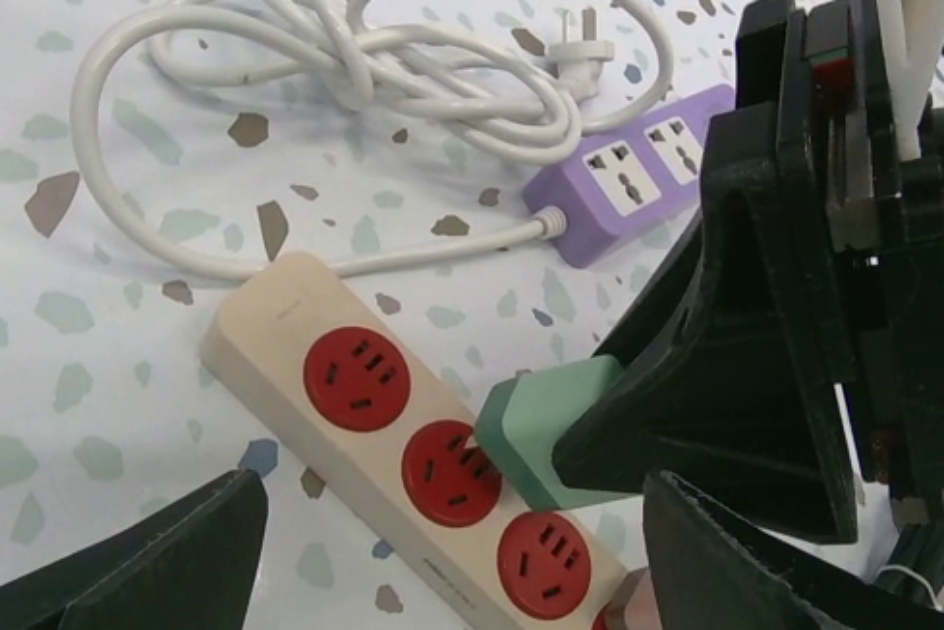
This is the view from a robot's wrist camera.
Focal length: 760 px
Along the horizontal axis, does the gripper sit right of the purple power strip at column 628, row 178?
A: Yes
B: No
B
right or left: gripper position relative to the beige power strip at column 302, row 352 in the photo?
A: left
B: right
B
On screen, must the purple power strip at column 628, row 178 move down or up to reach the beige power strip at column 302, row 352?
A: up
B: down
B
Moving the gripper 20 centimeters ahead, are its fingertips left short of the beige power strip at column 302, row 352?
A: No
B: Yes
A
